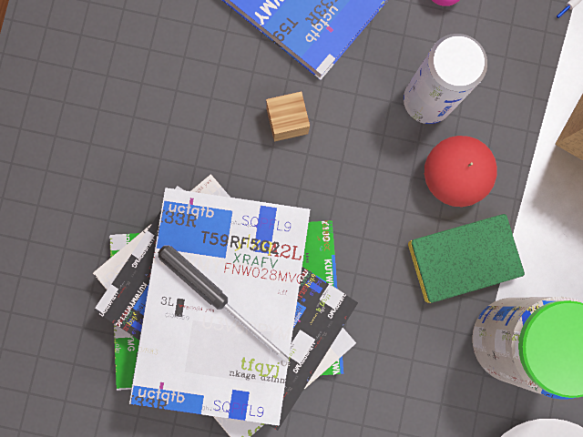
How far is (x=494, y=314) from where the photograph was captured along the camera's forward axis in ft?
2.399

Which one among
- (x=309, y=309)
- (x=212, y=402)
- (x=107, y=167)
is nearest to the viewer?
(x=212, y=402)

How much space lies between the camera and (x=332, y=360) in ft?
2.415

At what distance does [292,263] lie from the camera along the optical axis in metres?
0.703

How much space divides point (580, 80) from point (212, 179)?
1.335 ft

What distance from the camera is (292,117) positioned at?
0.763m

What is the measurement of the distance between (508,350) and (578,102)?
0.302 meters

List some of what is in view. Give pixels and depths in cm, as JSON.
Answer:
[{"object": "jar", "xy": [533, 344], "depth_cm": 63.0}, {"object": "screwdriver", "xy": [209, 291], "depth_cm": 68.2}]

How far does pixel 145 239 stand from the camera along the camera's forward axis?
733 millimetres

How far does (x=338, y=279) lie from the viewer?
78.4cm

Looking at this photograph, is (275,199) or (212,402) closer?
(212,402)

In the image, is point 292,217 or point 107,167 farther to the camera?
point 107,167

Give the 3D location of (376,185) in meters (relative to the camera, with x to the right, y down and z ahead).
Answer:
(0.089, -0.035, 0.796)

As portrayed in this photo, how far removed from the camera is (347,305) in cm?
73.2

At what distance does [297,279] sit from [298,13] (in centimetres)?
28.5

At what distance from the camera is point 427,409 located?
0.772 metres

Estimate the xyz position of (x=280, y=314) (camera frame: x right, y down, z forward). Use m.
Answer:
(-0.010, 0.088, 0.697)

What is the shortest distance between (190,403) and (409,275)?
0.259 meters
